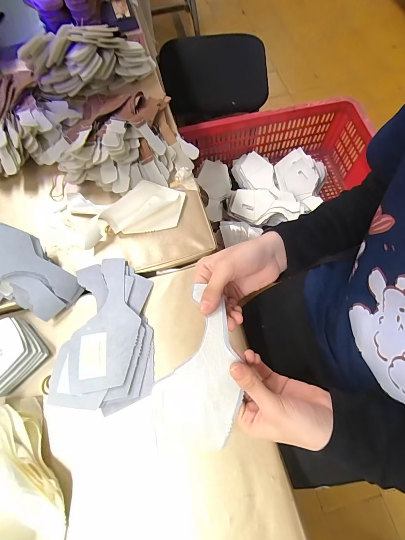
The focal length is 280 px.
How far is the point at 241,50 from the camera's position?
3.431 ft

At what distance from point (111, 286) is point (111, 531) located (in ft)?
0.931

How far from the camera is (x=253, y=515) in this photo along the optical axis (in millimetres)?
314

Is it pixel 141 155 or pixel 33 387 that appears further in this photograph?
pixel 141 155

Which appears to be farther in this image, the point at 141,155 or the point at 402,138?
the point at 141,155

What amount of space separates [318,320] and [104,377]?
1.043 feet

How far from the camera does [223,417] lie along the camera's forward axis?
27.2cm

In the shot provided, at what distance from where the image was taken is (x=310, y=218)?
0.367m

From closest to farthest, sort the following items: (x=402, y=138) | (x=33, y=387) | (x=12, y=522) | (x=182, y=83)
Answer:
(x=402, y=138) < (x=12, y=522) < (x=33, y=387) < (x=182, y=83)

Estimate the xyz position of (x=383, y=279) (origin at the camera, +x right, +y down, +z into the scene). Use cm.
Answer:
(19.8, 1.1, 30.4)

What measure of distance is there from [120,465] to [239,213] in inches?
24.10

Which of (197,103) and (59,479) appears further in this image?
(197,103)

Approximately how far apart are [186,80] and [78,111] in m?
0.779

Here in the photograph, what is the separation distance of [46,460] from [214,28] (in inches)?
99.74

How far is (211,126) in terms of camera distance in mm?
748

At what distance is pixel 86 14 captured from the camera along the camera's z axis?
567 mm

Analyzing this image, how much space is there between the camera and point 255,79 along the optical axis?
1192 millimetres

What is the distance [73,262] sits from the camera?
16.56 inches

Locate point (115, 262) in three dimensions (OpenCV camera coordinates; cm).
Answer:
(-13.1, -1.1, 41.7)

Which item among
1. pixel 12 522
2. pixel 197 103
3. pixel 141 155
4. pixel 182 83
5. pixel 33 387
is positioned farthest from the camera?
pixel 197 103

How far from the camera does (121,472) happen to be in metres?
0.334

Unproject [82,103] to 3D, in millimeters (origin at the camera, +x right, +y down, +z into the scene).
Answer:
(-234, -326, 543)

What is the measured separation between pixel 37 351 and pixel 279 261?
328 millimetres
